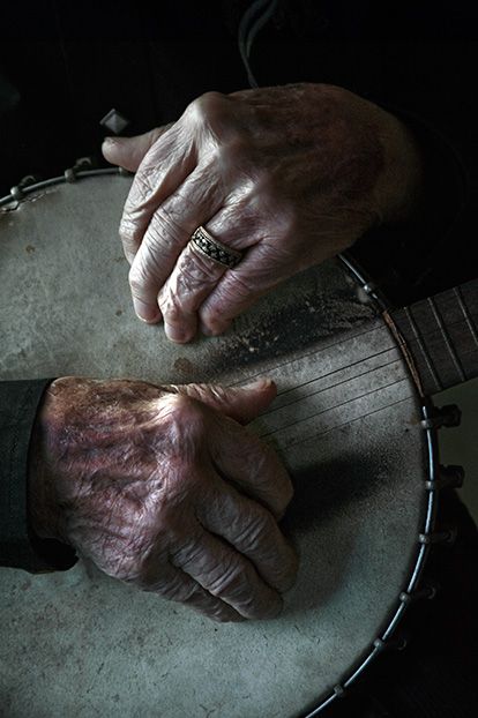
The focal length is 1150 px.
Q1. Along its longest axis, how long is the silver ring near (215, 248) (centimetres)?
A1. 2.2 cm.

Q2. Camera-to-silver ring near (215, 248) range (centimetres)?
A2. 46.2 cm.

